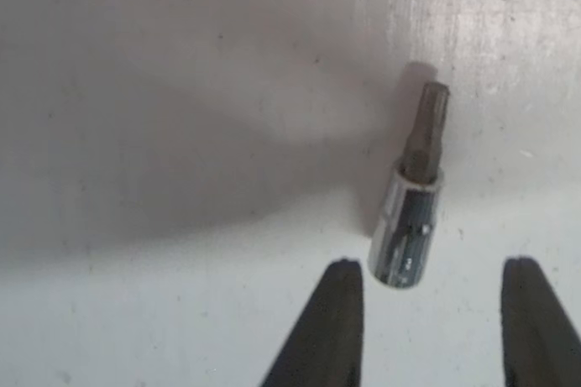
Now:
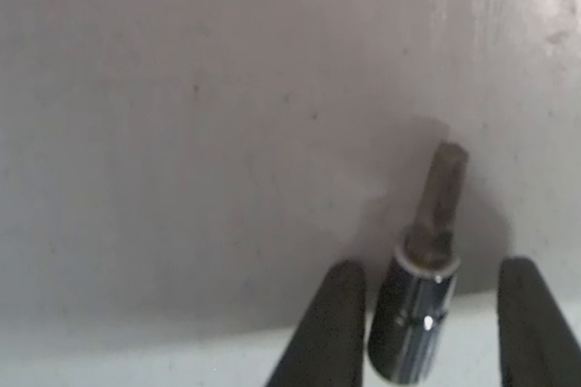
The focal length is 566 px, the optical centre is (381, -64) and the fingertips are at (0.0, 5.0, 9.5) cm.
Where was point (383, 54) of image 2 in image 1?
[374, 7]
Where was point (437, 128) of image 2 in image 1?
[421, 69]
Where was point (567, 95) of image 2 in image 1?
[516, 42]
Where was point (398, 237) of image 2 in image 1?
[393, 161]
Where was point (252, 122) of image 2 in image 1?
[265, 66]
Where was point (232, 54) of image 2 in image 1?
[252, 8]
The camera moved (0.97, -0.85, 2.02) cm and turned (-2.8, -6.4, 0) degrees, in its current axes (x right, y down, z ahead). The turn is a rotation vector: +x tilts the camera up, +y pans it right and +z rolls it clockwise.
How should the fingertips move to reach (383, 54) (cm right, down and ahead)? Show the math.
Same point in image 1: (374, 7)
Lens distortion: small
Corrected for the turn = (374, 7) rotated by (2.8, 6.4, 0) degrees = (437, -21)
Parallax in y = -21 - 54 = -75 px
Pixels from centre = -21 - (-64) = 43 px
Depth = (focal length * move down - pixels from centre * move ahead) / parallax = (566 * (-0.85) - 43 * 2.02) / (-75) = (-481.1 - 86.86) / (-75) = -567.96 / (-75) = 7.6 cm
Right of the camera = (x - centre x) * depth / focal length = (383 - 381) * 7.6 / 566 = 0.0 cm
Down from the camera = (y - centre y) * depth / focal length = (54 - (-64)) * 7.6 / 566 = 1.6 cm
Offset = (right, down, depth) - fingertips = (0.0, 1.6, 7.6) - (0.0, 5.0, 9.5) = (0.0, -3.4, -1.9) cm
Between the fingers? no
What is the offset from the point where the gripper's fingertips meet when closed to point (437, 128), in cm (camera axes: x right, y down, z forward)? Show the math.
Same point in image 1: (421, 69)
Lens distortion: small
Corrected for the turn = (421, 69) rotated by (2.8, 6.4, 0) degrees = (485, 42)
Parallax in y = 42 - 128 = -86 px
Pixels from centre = 42 - (-64) = 106 px
Depth = (focal length * move down - pixels from centre * move ahead) / parallax = (566 * (-0.85) - 106 * 2.02) / (-86) = (-481.1 - 214.12) / (-86) = -695.22 / (-86) = 8.1 cm
Right of the camera = (x - centre x) * depth / focal length = (437 - 381) * 8.1 / 566 = 0.8 cm
Down from the camera = (y - centre y) * depth / focal length = (128 - (-64)) * 8.1 / 566 = 2.7 cm
Offset = (right, down, depth) - fingertips = (0.8, 2.7, 8.1) - (0.0, 5.0, 9.5) = (0.8, -2.3, -1.4) cm
Between the fingers? no
